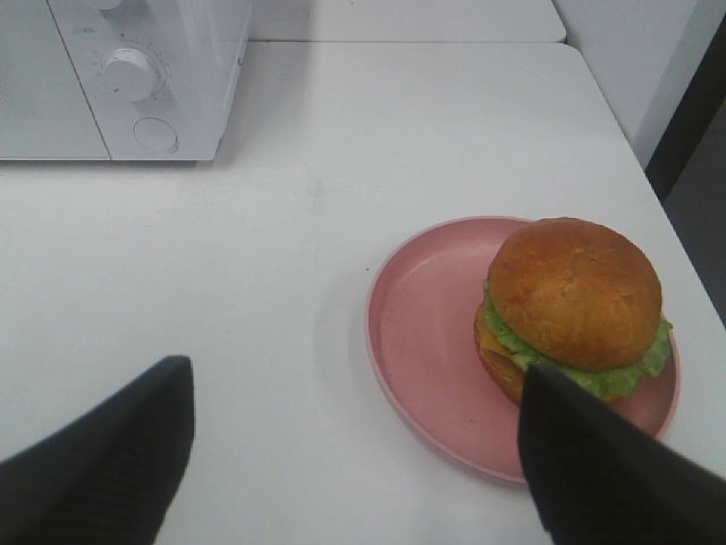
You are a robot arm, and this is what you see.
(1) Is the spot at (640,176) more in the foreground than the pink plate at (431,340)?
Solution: no
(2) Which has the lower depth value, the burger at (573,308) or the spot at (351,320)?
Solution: The burger at (573,308), it seems.
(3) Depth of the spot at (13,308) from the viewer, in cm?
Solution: About 42.3cm.
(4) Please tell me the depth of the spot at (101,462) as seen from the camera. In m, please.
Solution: The depth is 0.073m.
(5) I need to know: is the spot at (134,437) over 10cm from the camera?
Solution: no
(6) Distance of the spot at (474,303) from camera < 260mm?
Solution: no
